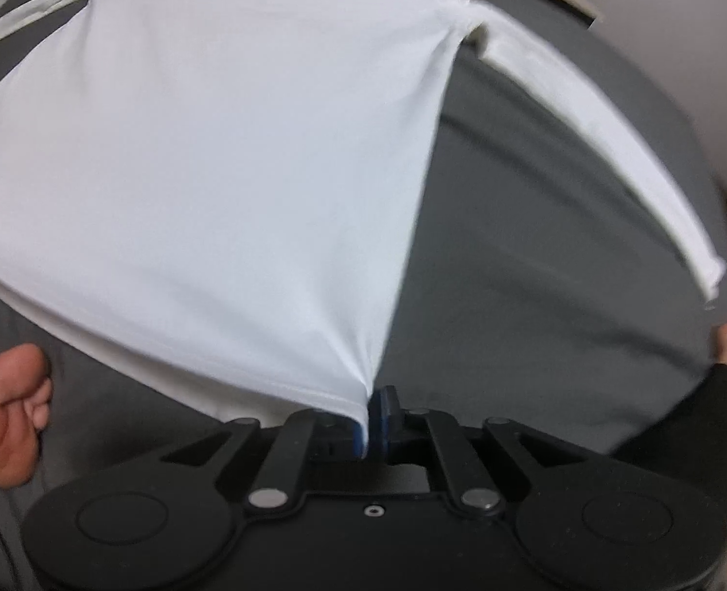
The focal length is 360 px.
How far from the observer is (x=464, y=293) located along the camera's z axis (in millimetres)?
195

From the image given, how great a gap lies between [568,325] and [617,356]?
54 mm

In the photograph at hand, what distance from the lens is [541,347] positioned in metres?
0.196

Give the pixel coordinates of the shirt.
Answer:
(213, 168)

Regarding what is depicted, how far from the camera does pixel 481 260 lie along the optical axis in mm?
203

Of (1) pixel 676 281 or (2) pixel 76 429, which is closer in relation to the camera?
(2) pixel 76 429

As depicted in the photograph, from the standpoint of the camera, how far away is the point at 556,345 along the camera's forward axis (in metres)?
0.198

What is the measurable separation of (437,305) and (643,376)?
0.181 m

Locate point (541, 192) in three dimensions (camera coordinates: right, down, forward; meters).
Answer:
(0.129, -0.077, 0.234)

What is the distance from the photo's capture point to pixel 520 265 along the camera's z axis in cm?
20.8

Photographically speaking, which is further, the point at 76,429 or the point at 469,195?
the point at 469,195

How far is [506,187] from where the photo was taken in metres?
0.227

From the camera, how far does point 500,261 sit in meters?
0.206

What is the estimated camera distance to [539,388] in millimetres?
187

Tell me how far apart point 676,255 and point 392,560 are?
39.3 cm

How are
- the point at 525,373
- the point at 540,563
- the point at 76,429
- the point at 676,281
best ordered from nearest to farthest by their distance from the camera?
the point at 540,563, the point at 76,429, the point at 525,373, the point at 676,281

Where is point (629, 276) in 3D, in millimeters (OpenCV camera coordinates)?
(214, -18, 234)
